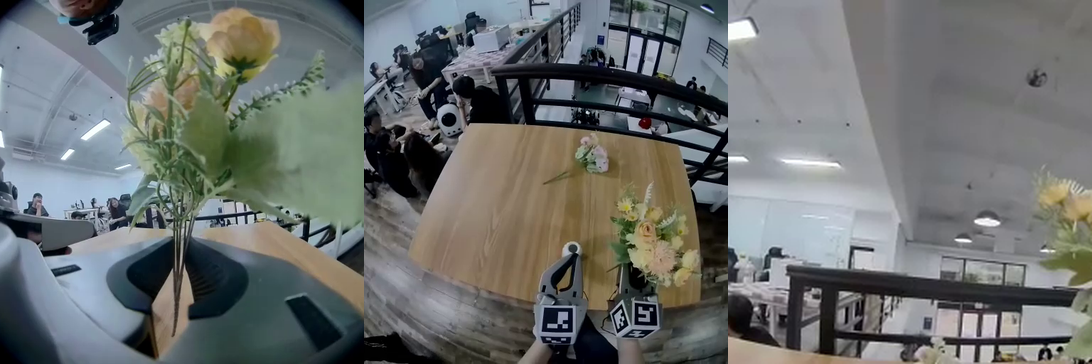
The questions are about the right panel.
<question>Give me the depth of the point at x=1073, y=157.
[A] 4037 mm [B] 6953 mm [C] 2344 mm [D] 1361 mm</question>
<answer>A</answer>
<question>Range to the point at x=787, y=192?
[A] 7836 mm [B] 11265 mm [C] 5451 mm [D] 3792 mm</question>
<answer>C</answer>
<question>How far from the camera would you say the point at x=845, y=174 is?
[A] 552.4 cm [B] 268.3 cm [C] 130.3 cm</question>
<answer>A</answer>
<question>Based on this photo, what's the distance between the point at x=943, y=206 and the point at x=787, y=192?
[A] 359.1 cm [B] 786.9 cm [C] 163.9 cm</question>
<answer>A</answer>
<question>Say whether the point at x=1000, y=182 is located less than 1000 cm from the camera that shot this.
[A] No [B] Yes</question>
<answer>B</answer>
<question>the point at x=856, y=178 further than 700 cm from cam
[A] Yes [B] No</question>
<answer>B</answer>
